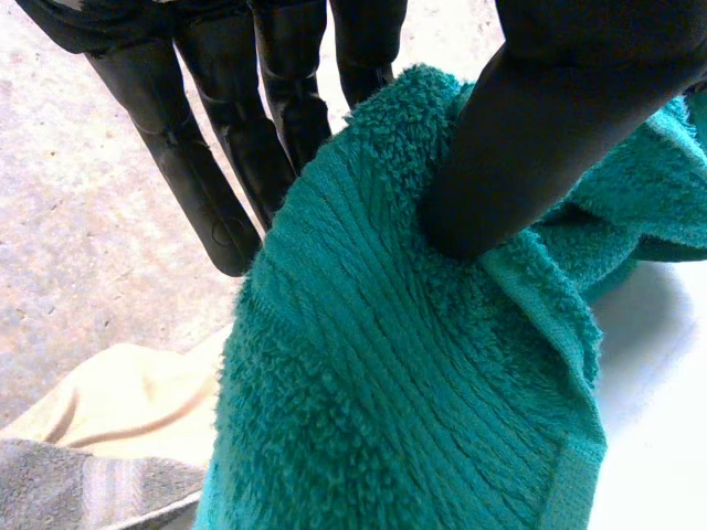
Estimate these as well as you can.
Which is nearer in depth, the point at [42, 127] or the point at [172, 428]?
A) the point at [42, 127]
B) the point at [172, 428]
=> B) the point at [172, 428]
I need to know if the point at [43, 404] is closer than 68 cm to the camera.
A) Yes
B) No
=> A) Yes
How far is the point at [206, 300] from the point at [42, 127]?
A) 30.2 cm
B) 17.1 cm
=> A) 30.2 cm
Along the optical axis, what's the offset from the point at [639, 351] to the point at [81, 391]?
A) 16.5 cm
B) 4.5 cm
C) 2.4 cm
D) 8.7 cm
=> A) 16.5 cm
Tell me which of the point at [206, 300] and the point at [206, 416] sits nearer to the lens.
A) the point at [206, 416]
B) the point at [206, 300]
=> A) the point at [206, 416]
